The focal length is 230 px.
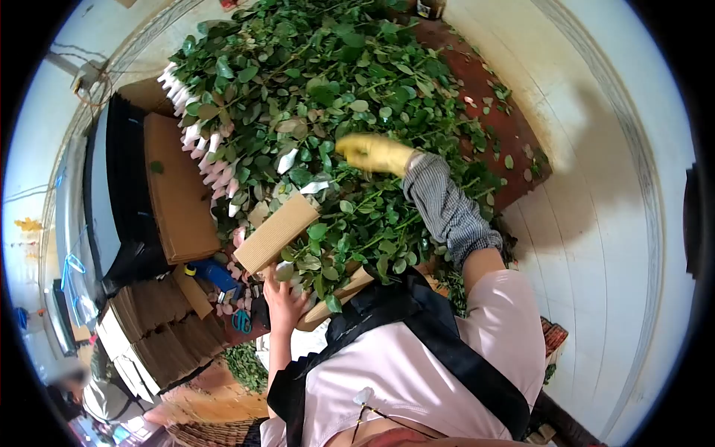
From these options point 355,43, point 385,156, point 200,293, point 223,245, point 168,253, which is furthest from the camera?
point 223,245

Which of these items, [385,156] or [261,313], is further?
[261,313]

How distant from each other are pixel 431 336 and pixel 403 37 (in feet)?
2.669

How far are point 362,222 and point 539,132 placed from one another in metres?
0.815

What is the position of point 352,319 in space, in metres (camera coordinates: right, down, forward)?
(-0.001, 0.206, 0.451)

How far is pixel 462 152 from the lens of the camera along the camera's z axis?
25.80 inches

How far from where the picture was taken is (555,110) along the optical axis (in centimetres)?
50.8

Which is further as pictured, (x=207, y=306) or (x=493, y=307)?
(x=207, y=306)

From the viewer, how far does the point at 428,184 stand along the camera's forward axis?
0.377 meters

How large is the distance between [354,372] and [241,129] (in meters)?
0.598

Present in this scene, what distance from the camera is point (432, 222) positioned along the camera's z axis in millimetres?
411

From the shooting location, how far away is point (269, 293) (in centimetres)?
48.7

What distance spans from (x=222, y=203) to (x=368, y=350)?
0.664m

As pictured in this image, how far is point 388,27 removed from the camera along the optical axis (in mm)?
461

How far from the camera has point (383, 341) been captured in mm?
248

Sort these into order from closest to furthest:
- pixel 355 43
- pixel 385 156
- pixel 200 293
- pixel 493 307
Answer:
pixel 493 307 < pixel 385 156 < pixel 355 43 < pixel 200 293

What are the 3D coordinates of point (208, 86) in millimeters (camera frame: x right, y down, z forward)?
(-437, -410, 499)

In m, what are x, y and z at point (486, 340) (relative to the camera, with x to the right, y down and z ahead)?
(0.128, 0.114, 0.171)

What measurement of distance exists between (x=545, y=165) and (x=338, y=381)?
3.233 ft

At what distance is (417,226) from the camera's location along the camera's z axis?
56.4cm

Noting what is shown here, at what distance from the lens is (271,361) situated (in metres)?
0.417

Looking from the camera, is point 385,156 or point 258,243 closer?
point 385,156

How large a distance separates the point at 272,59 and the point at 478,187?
67.4 cm
